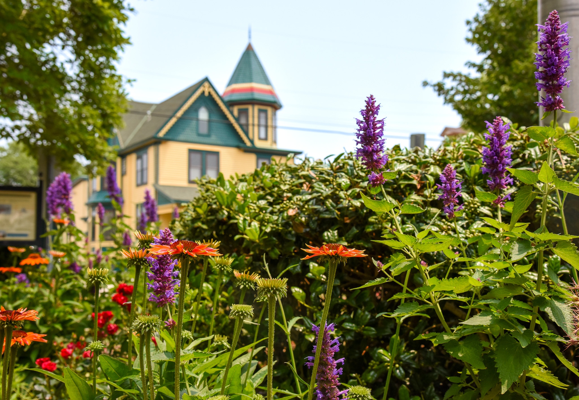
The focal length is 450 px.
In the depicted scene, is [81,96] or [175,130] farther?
[175,130]

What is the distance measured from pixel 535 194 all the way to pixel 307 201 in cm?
124

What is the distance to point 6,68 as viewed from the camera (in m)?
10.6

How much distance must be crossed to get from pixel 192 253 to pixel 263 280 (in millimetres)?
278

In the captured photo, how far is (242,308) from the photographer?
4.85 feet

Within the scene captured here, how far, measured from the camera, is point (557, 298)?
4.77 ft

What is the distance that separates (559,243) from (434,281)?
403mm

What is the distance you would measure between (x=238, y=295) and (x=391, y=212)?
1344 millimetres

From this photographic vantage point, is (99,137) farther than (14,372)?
Yes

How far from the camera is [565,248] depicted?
1.41 meters

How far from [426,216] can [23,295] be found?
13.6 feet

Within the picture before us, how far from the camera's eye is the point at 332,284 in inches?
50.6

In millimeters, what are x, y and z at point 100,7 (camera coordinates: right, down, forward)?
(-4446, -4536, 10656)

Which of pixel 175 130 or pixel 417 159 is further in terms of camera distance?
pixel 175 130

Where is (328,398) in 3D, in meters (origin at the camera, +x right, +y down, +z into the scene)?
(0.13, 0.65, 1.47)

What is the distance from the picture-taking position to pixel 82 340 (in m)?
3.73

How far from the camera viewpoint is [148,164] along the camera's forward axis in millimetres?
22719

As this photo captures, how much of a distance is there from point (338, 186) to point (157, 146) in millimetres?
20968

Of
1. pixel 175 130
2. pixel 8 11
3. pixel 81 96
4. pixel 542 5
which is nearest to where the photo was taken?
pixel 542 5

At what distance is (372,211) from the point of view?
94.6 inches

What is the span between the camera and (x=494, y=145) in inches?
75.7

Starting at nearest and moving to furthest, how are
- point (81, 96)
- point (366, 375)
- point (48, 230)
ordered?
1. point (366, 375)
2. point (48, 230)
3. point (81, 96)

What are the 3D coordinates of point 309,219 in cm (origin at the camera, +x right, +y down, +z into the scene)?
(11, 11, 251)
